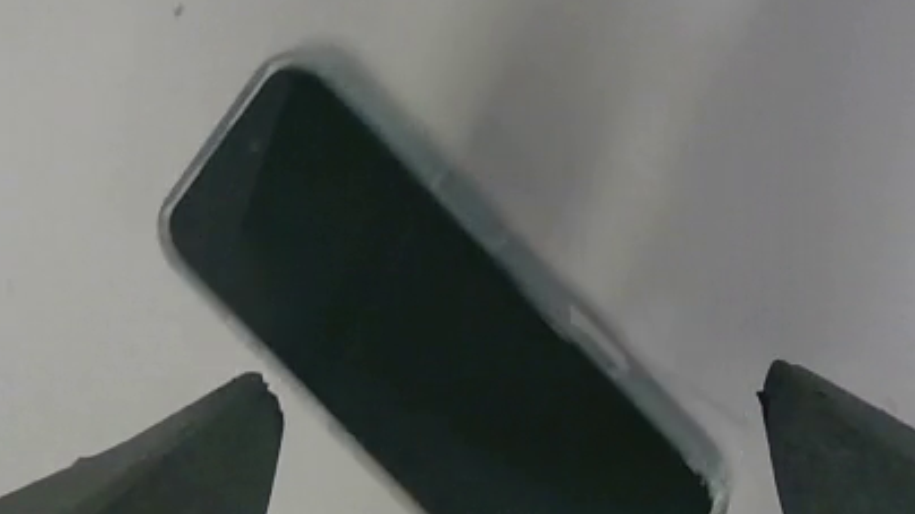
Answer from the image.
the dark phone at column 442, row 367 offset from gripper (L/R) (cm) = left 1.9
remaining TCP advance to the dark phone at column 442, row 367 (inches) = 1.5
